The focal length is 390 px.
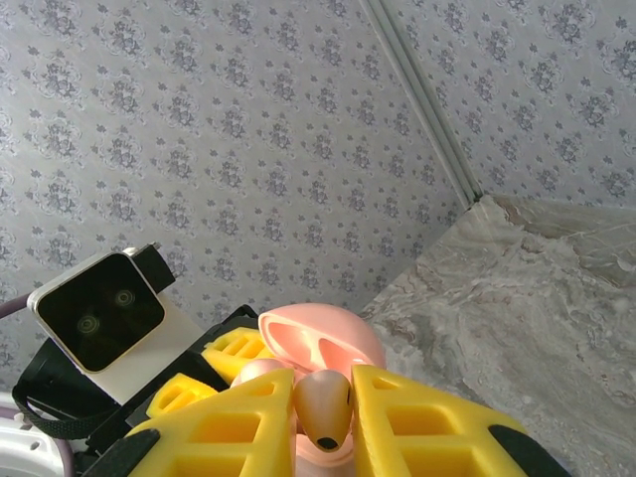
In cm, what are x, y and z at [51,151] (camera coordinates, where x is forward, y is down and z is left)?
(58.4, -13.3, 40.8)

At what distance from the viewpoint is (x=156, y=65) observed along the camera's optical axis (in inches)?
24.28

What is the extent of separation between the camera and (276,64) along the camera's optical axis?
0.688 metres

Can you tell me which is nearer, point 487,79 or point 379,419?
point 379,419

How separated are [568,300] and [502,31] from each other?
0.408 metres

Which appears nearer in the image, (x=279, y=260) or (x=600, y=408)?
(x=600, y=408)

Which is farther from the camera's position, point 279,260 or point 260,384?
point 279,260

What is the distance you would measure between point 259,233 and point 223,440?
0.668 metres

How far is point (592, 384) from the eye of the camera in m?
0.429

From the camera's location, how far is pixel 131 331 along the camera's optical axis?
0.177 meters

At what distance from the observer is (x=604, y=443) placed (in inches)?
15.03

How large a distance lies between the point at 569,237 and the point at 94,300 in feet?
2.201

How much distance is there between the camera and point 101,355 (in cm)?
16.9

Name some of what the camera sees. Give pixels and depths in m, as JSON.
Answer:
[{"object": "pale pink earbud", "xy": [323, 406], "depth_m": 0.080}]

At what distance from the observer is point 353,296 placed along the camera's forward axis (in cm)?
84.2

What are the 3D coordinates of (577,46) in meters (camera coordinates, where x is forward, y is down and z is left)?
(0.510, -0.256, -0.344)

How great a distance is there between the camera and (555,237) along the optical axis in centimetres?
63.3

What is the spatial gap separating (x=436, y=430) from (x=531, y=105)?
692 millimetres
